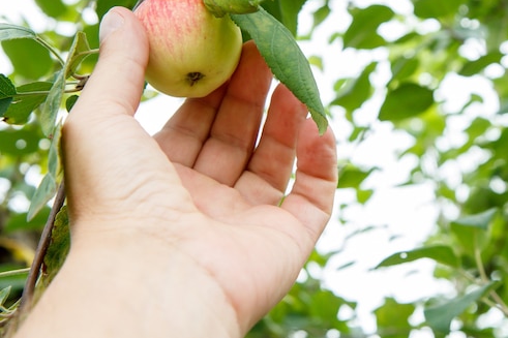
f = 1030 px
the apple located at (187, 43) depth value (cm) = 45.2
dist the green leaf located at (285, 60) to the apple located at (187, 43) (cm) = 4.6
